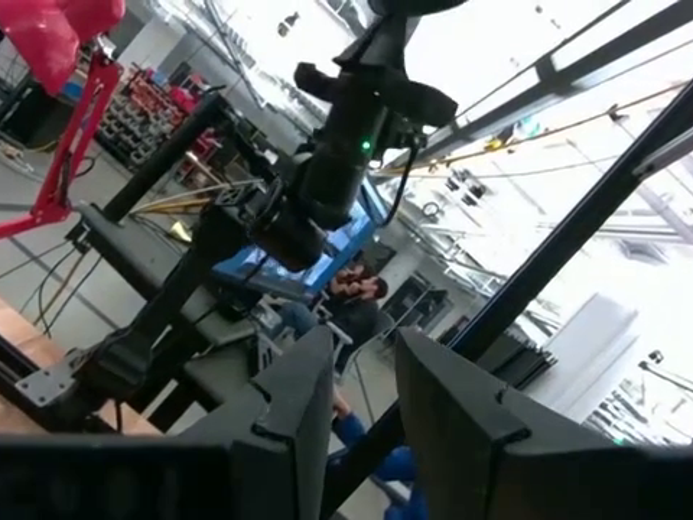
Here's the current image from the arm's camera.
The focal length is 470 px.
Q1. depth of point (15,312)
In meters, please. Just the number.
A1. 0.765

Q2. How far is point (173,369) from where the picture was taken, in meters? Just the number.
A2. 0.980

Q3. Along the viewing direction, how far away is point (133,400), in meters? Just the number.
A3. 0.986

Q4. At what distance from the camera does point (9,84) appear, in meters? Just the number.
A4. 3.819

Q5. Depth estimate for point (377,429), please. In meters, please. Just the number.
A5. 0.659

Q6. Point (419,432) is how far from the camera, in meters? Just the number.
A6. 0.088

